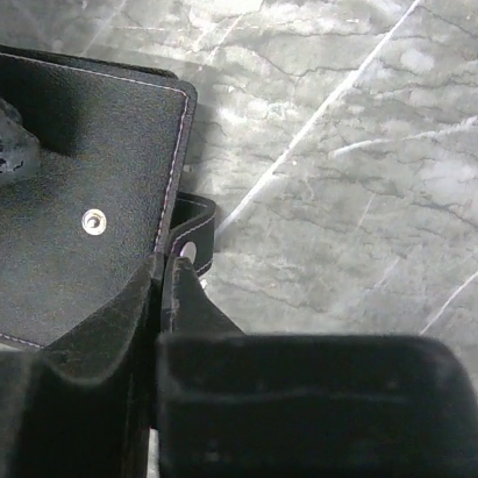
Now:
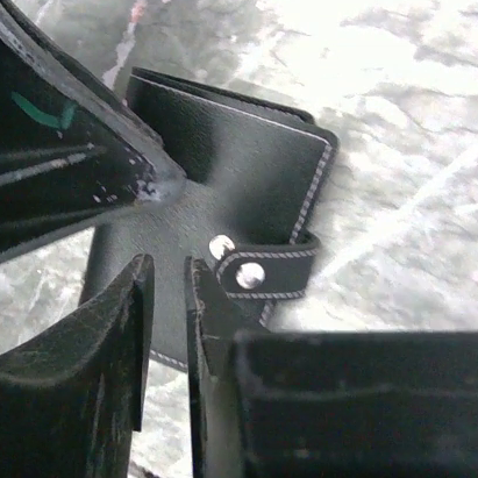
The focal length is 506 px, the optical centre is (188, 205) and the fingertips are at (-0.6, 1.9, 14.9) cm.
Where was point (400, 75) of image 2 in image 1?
[254, 19]
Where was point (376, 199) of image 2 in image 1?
[250, 153]
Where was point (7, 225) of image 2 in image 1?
out of view
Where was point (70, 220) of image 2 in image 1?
out of view
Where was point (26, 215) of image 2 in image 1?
out of view
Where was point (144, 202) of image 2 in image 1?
out of view
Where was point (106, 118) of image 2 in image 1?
out of view
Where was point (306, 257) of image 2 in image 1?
[206, 228]
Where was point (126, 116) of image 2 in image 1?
out of view
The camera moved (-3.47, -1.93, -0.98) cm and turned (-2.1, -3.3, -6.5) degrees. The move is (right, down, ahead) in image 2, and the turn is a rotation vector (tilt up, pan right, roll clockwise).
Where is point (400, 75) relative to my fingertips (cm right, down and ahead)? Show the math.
In image 1: (254, 19)
Lens distortion: small
Corrected for the turn = (254, 19) rotated by (2.1, 3.3, 6.5) degrees = (307, 6)
Disparity in x = 307 − 400 = -93 px
Pixels from centre = 307 − 188 = 119 px
Depth = (focal length × move right − pixels from centre × move ahead) / disparity = (506 × (-3.47) − 119 × (-0.98)) / (-93) = (-1755.82 − (-116.62)) / (-93) = -1639.2 / (-93) = 17.6 cm
Right of the camera = (x − centre x) × depth / focal length = (400 − 188) × 17.6 / 506 = 7.4 cm
Down from the camera = (y − centre y) × depth / focal length = (75 − 205) × 17.6 / 506 = -4.5 cm
Offset = (right, down, depth) − fingertips = (7.4, -4.5, 17.6) − (-0.6, 1.9, 14.9) = (8.0, -6.4, 2.7) cm
Between the fingers? no
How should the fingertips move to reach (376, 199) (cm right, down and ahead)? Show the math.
In image 1: (250, 153)
Lens distortion: small
Corrected for the turn = (250, 153) rotated by (2.1, 3.3, 6.5) degrees = (287, 143)
Disparity in x = 287 − 376 = -89 px
Pixels from centre = 287 − 188 = 99 px
Depth = (focal length × move right − pixels from centre × move ahead) / disparity = (506 × (-3.47) − 99 × (-0.98)) / (-89) = (-1755.82 − (-97.02)) / (-89) = -1658.8 / (-89) = 18.6 cm
Right of the camera = (x − centre x) × depth / focal length = (376 − 188) × 18.6 / 506 = 6.9 cm
Down from the camera = (y − centre y) × depth / focal length = (199 − 205) × 18.6 / 506 = -0.2 cm
Offset = (right, down, depth) − fingertips = (6.9, -0.2, 18.6) − (-0.6, 1.9, 14.9) = (7.5, -2.1, 3.7) cm
Between the fingers? no
